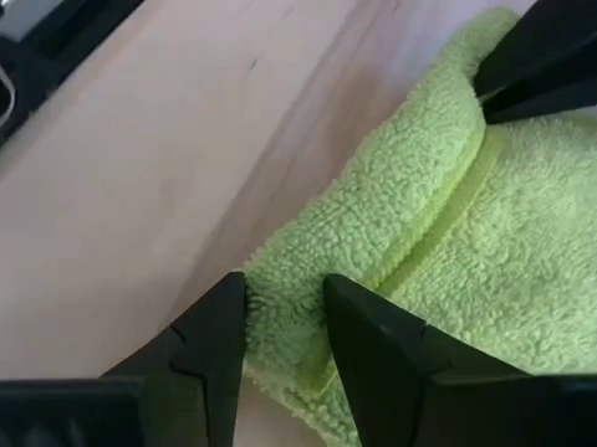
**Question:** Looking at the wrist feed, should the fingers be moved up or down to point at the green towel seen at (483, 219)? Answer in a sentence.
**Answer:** Nudge it up.

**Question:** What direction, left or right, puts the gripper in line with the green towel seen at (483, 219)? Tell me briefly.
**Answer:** Should be right.

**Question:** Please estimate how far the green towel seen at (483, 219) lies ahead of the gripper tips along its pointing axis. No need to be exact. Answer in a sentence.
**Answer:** I'd say 2 cm.

